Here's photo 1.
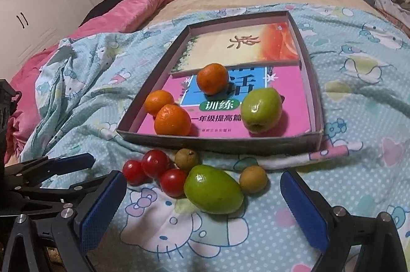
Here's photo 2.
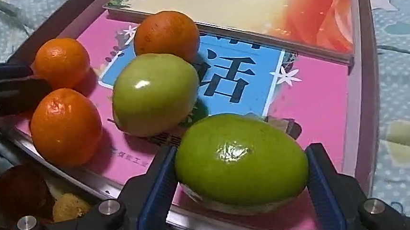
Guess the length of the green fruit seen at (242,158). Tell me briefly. Maybe 2.0 inches.
